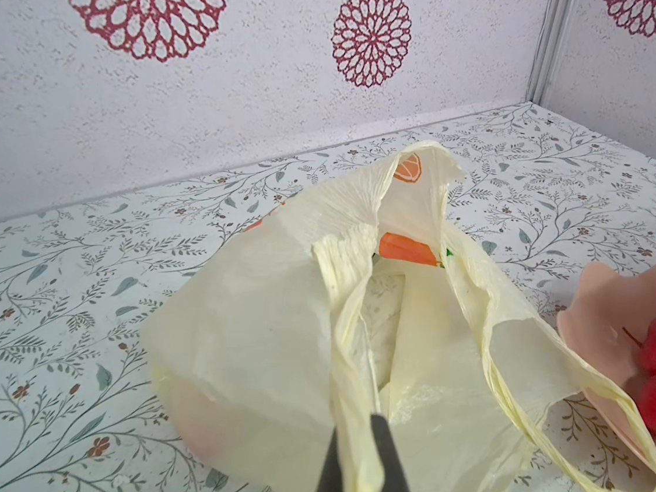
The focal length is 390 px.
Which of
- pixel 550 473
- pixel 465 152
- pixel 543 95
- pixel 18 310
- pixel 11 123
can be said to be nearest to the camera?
pixel 550 473

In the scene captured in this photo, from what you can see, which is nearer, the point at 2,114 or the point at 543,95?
the point at 2,114

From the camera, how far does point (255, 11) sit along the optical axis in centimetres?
59.6

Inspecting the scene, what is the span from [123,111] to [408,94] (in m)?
0.517

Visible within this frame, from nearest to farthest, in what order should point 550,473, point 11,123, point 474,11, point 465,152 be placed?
point 550,473
point 11,123
point 465,152
point 474,11

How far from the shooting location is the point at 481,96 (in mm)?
866

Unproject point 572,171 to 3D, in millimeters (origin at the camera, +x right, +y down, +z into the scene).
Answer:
(416, -120, 615)

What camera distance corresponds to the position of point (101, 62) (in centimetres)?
56.0

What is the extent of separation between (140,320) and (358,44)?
54.5cm

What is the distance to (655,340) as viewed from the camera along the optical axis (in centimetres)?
31.1

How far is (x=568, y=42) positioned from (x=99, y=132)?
95.4cm

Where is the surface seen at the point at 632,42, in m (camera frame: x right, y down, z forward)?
(0.610, -0.381, 0.693)

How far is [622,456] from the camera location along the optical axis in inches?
12.16

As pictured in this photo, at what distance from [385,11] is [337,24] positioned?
96 mm

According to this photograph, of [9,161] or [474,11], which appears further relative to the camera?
[474,11]

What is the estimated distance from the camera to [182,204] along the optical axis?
607mm

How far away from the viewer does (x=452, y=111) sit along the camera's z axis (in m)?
0.816

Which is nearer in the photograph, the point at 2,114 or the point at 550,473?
the point at 550,473

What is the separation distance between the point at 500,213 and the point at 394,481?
538 millimetres

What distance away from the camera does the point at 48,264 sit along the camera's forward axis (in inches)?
20.64

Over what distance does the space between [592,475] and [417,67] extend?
0.689 meters

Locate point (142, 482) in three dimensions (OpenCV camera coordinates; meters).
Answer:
(-0.140, 0.169, 0.333)

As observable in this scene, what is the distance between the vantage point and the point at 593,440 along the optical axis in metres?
0.320
